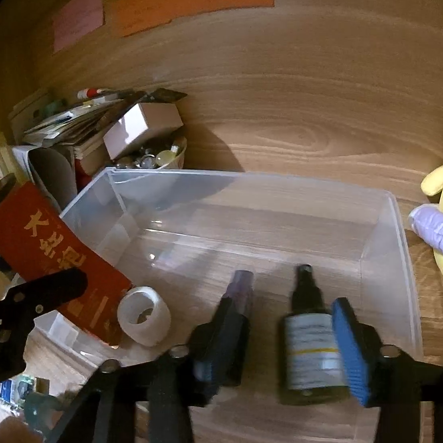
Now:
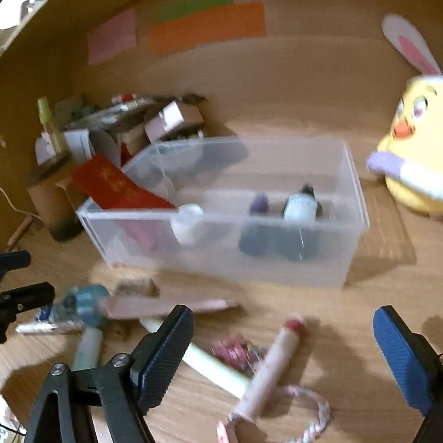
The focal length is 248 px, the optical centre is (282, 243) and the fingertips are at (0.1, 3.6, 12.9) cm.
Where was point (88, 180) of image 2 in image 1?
[8, 235]
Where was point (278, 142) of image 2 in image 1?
[286, 181]
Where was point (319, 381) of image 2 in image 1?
out of view
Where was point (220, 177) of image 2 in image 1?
[199, 210]
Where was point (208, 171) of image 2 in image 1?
[184, 202]
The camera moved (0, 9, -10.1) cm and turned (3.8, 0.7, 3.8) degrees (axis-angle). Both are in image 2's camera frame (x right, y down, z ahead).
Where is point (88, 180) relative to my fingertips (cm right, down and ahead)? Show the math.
Match in image 1: (8, 235)
Lens distortion: too large to triangulate
Depth by eye ≈ 19.0 cm
Right of the camera ≈ -19.9 cm
Down from the camera ≈ -6.5 cm
Offset = (right, down, depth) - fingertips = (-19.9, -6.5, 19.0) - (0.1, 3.6, 12.9) = (-20.0, -10.1, 6.1) cm
Between the fingers? no
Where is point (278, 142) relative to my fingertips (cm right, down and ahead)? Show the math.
Match in image 1: (286, 181)
Lens distortion: too large to triangulate
Depth by eye ≈ 27.8 cm
Right of the camera ≈ -0.4 cm
Down from the camera ≈ -12.0 cm
Offset = (right, down, depth) - fingertips = (-0.4, -12.0, 27.8) - (0.1, 3.6, 12.9) = (-0.5, -15.6, 14.9) cm
Between the fingers? no
